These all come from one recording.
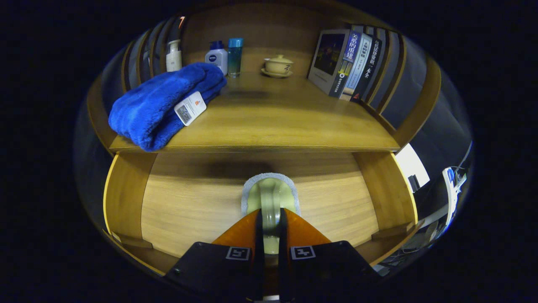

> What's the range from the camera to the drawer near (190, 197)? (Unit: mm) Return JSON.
{"result_mm": 212}
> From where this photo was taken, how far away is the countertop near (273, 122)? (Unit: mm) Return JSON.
{"result_mm": 182}
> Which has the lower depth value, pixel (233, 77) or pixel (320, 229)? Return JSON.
{"result": "pixel (320, 229)"}
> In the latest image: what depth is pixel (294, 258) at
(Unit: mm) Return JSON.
{"result_mm": 53}
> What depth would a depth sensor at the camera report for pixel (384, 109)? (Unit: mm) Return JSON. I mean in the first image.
{"result_mm": 226}
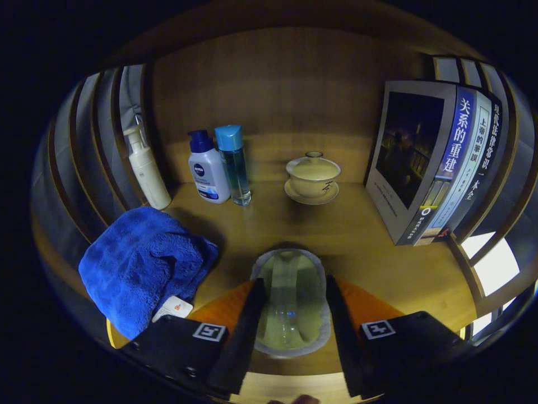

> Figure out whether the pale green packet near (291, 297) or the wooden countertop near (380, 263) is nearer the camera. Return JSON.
{"result": "pale green packet"}
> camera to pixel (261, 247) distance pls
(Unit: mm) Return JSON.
{"result_mm": 235}
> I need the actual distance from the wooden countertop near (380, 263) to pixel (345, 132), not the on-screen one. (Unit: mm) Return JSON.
{"result_mm": 255}
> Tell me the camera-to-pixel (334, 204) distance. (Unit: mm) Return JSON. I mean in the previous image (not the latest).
{"result_mm": 246}
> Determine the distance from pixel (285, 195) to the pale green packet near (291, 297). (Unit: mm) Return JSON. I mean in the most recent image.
{"result_mm": 240}
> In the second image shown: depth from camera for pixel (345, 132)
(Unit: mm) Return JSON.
{"result_mm": 288}
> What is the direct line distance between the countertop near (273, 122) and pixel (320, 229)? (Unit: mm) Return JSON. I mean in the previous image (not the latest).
{"result_mm": 231}
